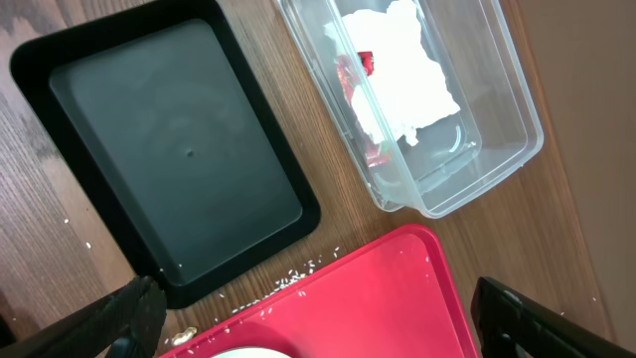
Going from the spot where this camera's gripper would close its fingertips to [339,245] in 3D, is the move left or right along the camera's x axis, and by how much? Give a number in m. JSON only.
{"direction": "right", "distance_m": 0.027}

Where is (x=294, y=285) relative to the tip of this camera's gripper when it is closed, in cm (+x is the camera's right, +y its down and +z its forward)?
(-2.7, 9.2, 28.7)

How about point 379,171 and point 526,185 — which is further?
point 526,185

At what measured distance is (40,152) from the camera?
30.3 centimetres

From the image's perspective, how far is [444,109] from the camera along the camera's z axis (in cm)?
42.5

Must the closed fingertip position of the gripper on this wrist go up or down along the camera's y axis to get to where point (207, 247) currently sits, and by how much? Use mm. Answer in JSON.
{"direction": "down", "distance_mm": 39}

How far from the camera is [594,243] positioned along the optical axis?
1.800 ft

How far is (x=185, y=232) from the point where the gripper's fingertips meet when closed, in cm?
28.6

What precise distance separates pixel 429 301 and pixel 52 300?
43.5 cm

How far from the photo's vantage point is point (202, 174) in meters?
0.347

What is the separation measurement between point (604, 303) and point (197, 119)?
725 mm

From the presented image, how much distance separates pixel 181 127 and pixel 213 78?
64 millimetres

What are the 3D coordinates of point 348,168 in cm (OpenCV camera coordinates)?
(3.7, -1.4, 40.3)

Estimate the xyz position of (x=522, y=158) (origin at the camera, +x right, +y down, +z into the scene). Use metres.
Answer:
(0.229, -0.024, 0.359)

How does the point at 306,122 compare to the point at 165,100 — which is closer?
the point at 165,100

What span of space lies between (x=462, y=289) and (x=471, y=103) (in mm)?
263

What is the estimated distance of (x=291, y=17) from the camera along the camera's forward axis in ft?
1.223

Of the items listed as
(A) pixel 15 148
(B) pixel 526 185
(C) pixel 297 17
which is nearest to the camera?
(A) pixel 15 148

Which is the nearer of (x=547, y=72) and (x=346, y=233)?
(x=346, y=233)

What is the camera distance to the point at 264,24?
14.46 inches

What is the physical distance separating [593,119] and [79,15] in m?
0.741

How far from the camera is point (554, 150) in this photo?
20.37 inches

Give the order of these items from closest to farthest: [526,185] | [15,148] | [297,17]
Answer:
[15,148] → [297,17] → [526,185]

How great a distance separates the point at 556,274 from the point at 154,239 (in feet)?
1.966

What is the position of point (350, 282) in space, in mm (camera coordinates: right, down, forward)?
(40, 129, 404)

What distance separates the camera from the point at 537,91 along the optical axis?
0.501 metres

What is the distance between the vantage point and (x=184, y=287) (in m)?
0.341
